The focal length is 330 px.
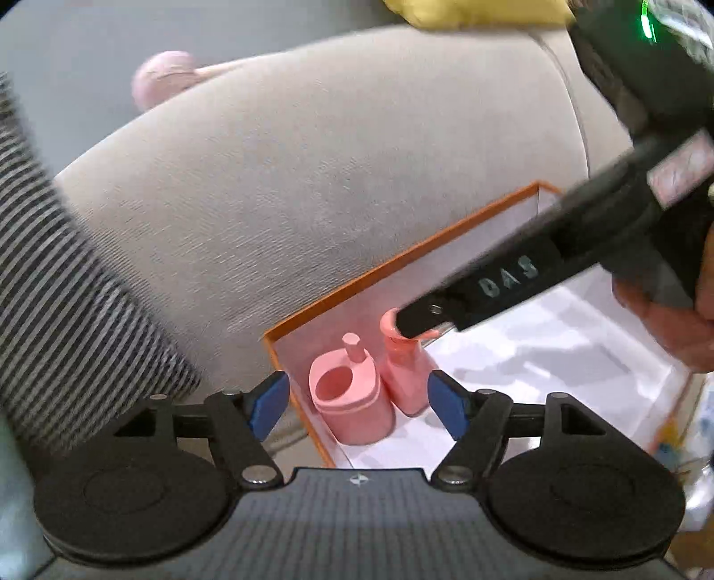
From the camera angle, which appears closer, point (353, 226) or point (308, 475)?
point (308, 475)

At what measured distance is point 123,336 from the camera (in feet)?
0.556

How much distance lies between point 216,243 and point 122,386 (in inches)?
4.49

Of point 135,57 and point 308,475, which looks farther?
point 135,57

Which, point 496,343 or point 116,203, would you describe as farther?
point 496,343

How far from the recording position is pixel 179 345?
190mm

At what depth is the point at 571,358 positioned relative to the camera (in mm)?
246

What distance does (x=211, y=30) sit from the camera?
223mm

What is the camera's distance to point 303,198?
19.7cm

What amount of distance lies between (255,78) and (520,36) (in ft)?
0.953

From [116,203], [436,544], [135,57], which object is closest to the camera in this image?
[436,544]

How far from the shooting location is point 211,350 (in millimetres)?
199

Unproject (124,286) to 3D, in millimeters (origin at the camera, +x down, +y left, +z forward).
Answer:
(-6, 142, 166)

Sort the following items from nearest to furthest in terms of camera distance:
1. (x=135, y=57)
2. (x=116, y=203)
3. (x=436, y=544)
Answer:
(x=436, y=544) → (x=116, y=203) → (x=135, y=57)

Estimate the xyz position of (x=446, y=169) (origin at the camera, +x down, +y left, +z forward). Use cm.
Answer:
(-9.6, -6.9, 23.1)

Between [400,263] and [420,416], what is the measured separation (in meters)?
0.120

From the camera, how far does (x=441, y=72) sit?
21.5cm

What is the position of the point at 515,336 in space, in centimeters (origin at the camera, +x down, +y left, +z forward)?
(3.7, -14.8, 27.9)

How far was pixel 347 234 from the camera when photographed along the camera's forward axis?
0.215 meters

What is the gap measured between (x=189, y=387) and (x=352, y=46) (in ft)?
0.898

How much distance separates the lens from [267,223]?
0.192 metres

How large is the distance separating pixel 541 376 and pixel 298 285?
0.702ft

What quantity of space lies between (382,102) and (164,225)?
6.49 inches
